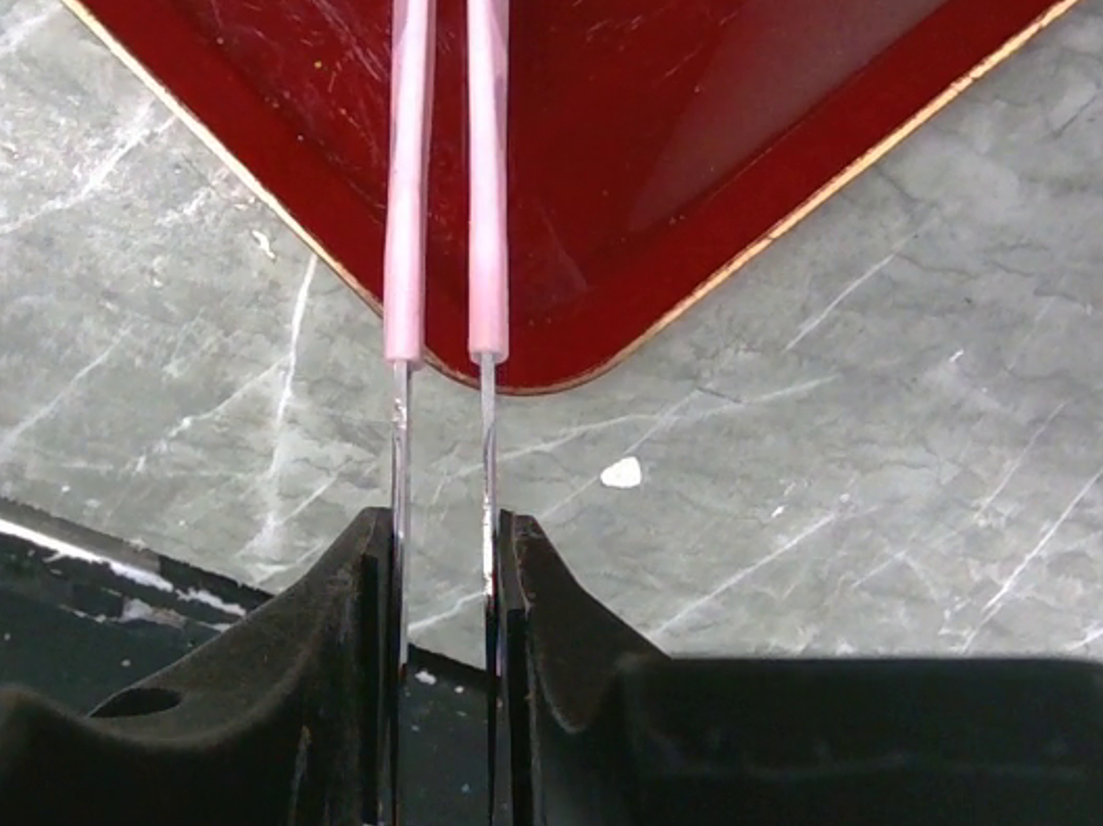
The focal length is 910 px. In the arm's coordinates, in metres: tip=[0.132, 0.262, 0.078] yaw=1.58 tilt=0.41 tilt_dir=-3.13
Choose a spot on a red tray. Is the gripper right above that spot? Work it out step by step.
Red tray: at (739, 46)
Spot straight below the gripper: (461, 398)
Gap right in the picture: about 0.057 m
Gap up in the picture: about 0.069 m
Picture right, in the arm's axes = (cos(yaw), sin(yaw)) = (cos(1.58), sin(1.58)) = (-0.009, 1.000)
Picture up, in the arm's axes = (-sin(yaw), cos(yaw)) = (-1.000, -0.009)
Move = gap right * picture right + gap up * picture up = 0.057 * (-0.009, 1.000) + 0.069 * (-1.000, -0.009) = (-0.070, 0.056) m
Goal = tip + move = (0.132, 0.262) + (-0.070, 0.056) = (0.062, 0.318) m
Length of the move = sqrt((-0.070)^2 + 0.056^2) = 0.090 m
Lined up (within 0.02 m)? 0.090 >= 0.02, so no
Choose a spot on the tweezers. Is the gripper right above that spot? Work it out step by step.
Tweezers: at (486, 86)
Spot straight below the gripper: (461, 398)
Gap right in the picture: about 0.006 m
Gap up in the picture: about 0.066 m
Picture right, in the arm's axes = (cos(yaw), sin(yaw)) = (cos(1.58), sin(1.58)) = (-0.009, 1.000)
Picture up, in the arm's axes = (-sin(yaw), cos(yaw)) = (-1.000, -0.009)
Move = gap right * picture right + gap up * picture up = 0.006 * (-0.009, 1.000) + 0.066 * (-1.000, -0.009) = (-0.066, 0.005) m
Goal = tip + move = (0.132, 0.262) + (-0.066, 0.005) = (0.066, 0.267) m
Length of the move = sqrt((-0.066)^2 + 0.005^2) = 0.066 m
Lined up (within 0.02 m)? 0.066 >= 0.02, so no
